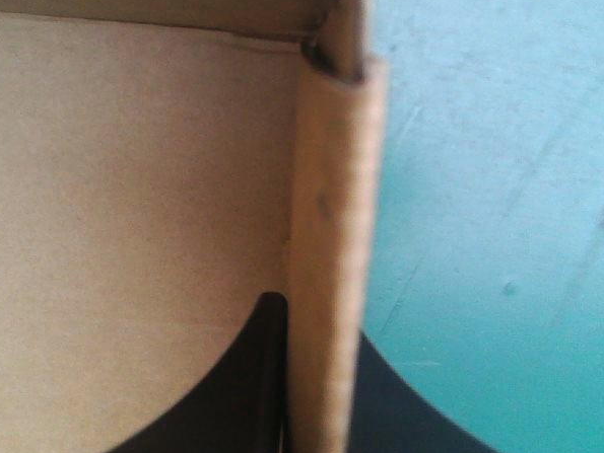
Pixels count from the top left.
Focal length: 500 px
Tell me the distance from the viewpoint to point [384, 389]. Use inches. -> 3.2in.
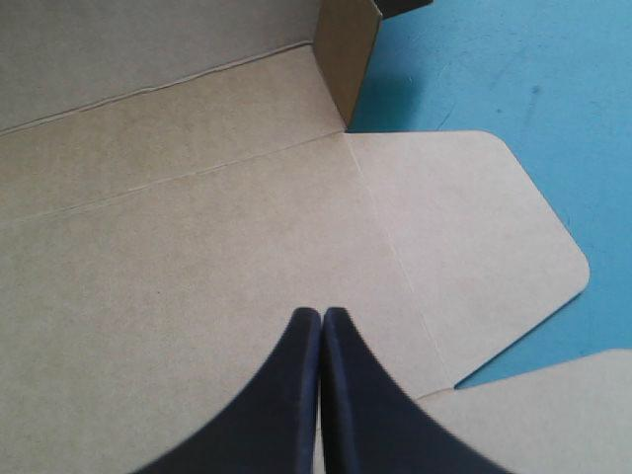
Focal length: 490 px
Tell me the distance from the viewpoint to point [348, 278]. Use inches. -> 11.1in.
